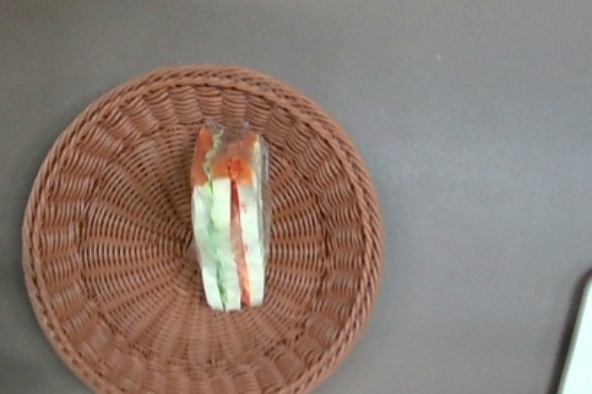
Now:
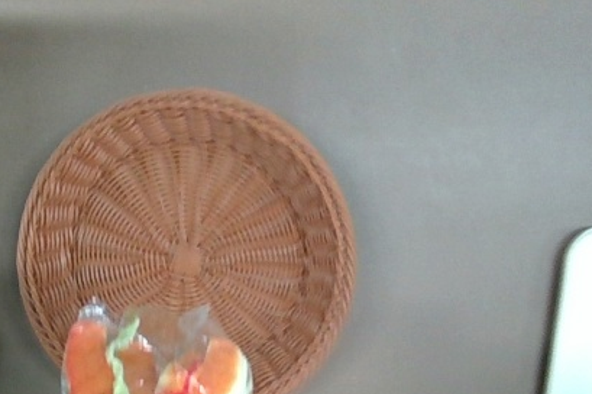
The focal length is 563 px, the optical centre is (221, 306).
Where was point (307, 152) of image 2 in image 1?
[346, 149]
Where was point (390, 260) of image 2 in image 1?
[411, 273]
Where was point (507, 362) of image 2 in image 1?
[516, 391]
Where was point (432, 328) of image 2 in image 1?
[445, 348]
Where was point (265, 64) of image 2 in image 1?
[308, 54]
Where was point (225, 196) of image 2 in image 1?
hidden
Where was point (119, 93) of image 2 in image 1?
[151, 65]
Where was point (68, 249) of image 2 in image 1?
[78, 224]
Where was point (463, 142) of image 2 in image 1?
[498, 161]
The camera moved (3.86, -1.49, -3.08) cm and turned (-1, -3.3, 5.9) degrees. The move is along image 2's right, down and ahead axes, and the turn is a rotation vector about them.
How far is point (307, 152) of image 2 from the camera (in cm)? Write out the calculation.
Match in image 1: (346, 149)
Lens distortion: small
Without the rotation = (346, 149) rotated by (1, 3.3, -5.9) degrees = (363, 122)
Shift in x = 363 - 307 = 56 px
Pixels from centre = 363 - 221 = 142 px
Depth = (focal length · move right - pixels from centre · move ahead) / shift = (563 · 3.86 - 142 · (-3.08)) / 56 = (2173.18 - (-437.36)) / 56 = 2610.54 / 56 = 46.6 cm
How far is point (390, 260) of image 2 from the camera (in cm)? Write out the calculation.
Match in image 1: (411, 273)
Lens distortion: small
Without the rotation = (411, 273) rotated by (1, 3.3, -5.9) degrees = (443, 241)
Shift in x = 443 - 390 = 53 px
Pixels from centre = 443 - 221 = 222 px
Depth = (focal length · move right - pixels from centre · move ahead) / shift = (563 · 3.86 - 222 · (-3.08)) / 53 = (2173.18 - (-683.76)) / 53 = 2856.94 / 53 = 53.9 cm
